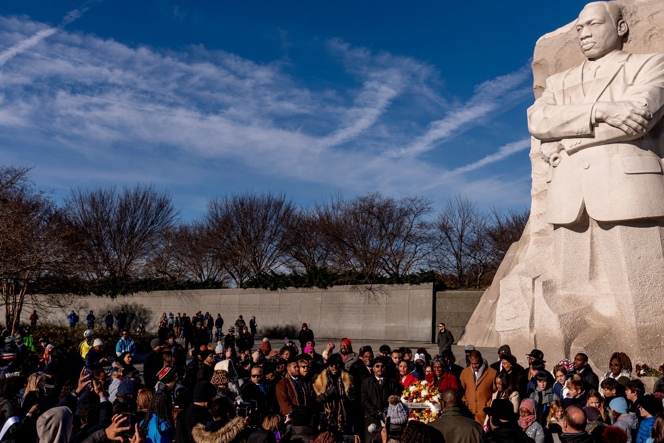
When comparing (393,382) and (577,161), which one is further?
(577,161)

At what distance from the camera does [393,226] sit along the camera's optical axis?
1500 inches

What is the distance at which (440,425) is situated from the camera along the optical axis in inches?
168

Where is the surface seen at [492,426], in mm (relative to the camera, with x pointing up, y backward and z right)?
(-1902, -5531, 1495)

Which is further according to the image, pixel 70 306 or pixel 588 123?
pixel 70 306

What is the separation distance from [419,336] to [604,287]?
1442 centimetres

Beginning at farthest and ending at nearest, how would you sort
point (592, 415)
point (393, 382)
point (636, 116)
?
point (636, 116) → point (393, 382) → point (592, 415)

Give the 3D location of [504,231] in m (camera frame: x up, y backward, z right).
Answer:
(-0.68, -39.82, 11.73)

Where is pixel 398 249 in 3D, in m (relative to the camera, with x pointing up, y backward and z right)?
(-1.73, -37.49, 4.21)

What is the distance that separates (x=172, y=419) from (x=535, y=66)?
9.91 m

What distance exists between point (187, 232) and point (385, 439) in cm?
4003

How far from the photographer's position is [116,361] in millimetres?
9179

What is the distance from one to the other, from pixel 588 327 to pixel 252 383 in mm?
5698

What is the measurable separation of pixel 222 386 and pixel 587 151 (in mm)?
6784

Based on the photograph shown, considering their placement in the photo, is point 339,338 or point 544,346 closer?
point 544,346

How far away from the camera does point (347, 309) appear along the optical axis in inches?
1006

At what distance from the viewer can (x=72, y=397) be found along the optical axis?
6248mm

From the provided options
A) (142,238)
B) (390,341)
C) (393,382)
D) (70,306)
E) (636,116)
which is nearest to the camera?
(393,382)

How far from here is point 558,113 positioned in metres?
9.45

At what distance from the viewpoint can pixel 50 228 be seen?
83.1 ft

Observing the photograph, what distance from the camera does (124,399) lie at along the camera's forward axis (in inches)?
224

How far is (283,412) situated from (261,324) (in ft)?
71.8

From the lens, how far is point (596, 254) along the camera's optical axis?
31.7 feet
